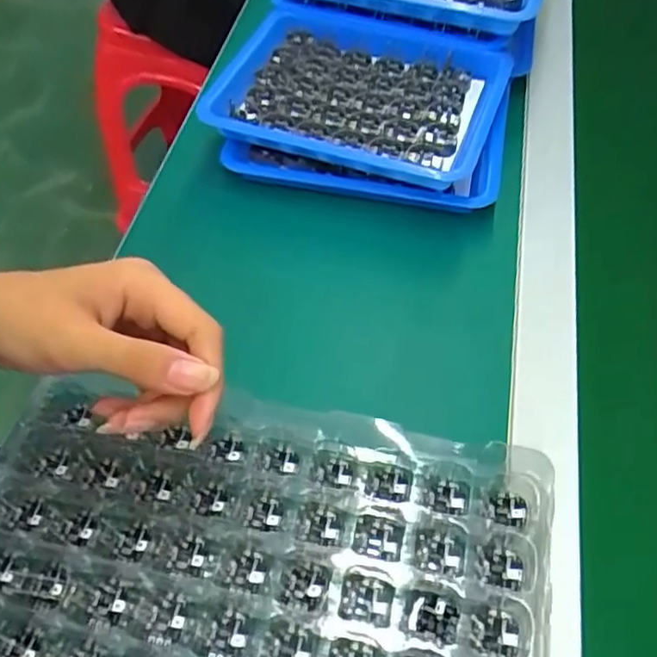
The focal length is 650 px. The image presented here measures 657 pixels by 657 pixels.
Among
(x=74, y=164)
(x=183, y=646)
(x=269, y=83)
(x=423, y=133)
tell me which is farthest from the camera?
(x=74, y=164)

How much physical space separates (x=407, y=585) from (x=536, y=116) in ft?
1.478

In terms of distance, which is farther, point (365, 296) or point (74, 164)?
point (74, 164)

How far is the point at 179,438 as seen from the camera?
38.8 centimetres

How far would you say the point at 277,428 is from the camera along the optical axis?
0.369 meters

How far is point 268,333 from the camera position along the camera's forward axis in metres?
0.657

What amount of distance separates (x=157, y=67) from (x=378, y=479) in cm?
94.0

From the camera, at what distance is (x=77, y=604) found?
1.086 feet

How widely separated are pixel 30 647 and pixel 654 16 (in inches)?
32.38

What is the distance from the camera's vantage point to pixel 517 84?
22.22 inches

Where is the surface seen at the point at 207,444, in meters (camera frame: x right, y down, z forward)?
(-0.071, 0.068, 0.382)

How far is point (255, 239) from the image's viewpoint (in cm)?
57.6

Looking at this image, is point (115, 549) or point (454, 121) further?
point (454, 121)

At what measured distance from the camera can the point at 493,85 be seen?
52.1 centimetres

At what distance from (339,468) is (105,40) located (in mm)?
1007

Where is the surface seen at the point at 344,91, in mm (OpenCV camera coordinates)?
(13, -190, 522)

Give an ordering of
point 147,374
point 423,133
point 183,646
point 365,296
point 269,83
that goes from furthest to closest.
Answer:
1. point 365,296
2. point 269,83
3. point 423,133
4. point 183,646
5. point 147,374

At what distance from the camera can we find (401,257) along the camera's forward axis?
0.548 meters

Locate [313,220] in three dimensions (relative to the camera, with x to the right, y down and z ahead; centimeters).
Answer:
(-1.3, -8.9, 53.5)

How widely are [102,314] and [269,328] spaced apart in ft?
1.198

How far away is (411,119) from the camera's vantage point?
19.86 inches

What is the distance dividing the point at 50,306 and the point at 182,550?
0.150m

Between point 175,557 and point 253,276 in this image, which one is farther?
point 253,276
